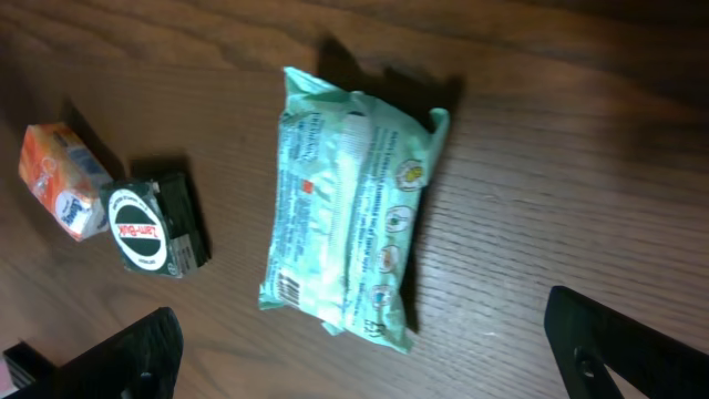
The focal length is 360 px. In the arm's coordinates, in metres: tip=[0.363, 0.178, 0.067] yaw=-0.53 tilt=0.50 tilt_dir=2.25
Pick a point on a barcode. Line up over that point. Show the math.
Barcode: pixel (289, 287)
Where the gripper would land: (431, 237)
Gap right in the picture ≈ -0.056 m
Gap up in the picture ≈ -0.025 m
Picture right, in the arm's axes = (cos(yaw), sin(yaw)) = (cos(-0.53), sin(-0.53)) = (0.863, -0.506)
Picture up, in the arm's axes = (-sin(yaw), cos(yaw)) = (0.506, 0.863)
Move = gap right · picture right + gap up · picture up = -0.056 · (0.863, -0.506) + (-0.025) · (0.506, 0.863) = (-0.061, 0.007) m
Goal = tip + move = (0.363, 0.178) + (-0.061, 0.007) = (0.302, 0.185) m
Distance to move = √((-0.061)² + 0.007²) = 0.061 m
Already lined up (within 0.02 m)? 0.061 ≥ 0.02, so no
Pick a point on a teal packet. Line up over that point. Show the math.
Teal packet: pixel (358, 153)
Where the gripper would land: (431, 237)
Gap right in the picture ≈ -0.020 m
Gap up in the picture ≈ 0.040 m
Picture right, in the arm's axes = (cos(yaw), sin(yaw)) = (cos(-0.53), sin(-0.53)) = (0.863, -0.506)
Picture up, in the arm's axes = (-sin(yaw), cos(yaw)) = (0.506, 0.863)
Move = gap right · picture right + gap up · picture up = -0.020 · (0.863, -0.506) + 0.040 · (0.506, 0.863) = (0.003, 0.045) m
Goal = tip + move = (0.363, 0.178) + (0.003, 0.045) = (0.366, 0.223) m
Distance to move = √(0.003² + 0.045²) = 0.045 m
Already lined up (within 0.02 m)? 0.045 ≥ 0.02, so no
